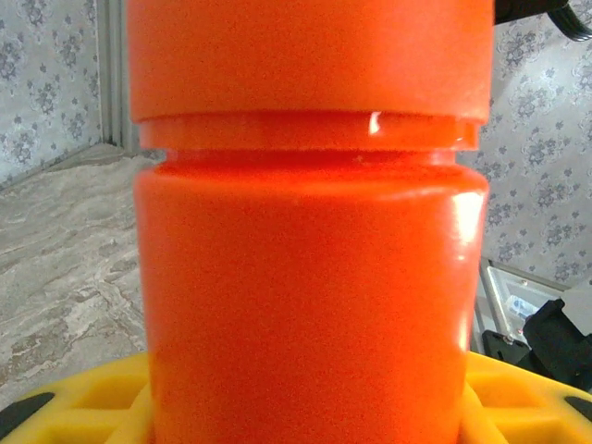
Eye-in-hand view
i need the depth for the bottle at (310, 306) -> Maybe 0.046 m.
i need the depth for point (536, 410) -> Maybe 0.059 m.
i need the depth for point (564, 264) -> Maybe 0.684 m.
i need the depth for point (34, 328) -> Maybe 0.369 m.
i need the depth for point (3, 209) -> Maybe 0.491 m.
i need the depth for point (342, 302) -> Maybe 0.046 m.
State how much farther from the camera point (73, 166) is than point (72, 390). -> Around 0.550 m deeper.
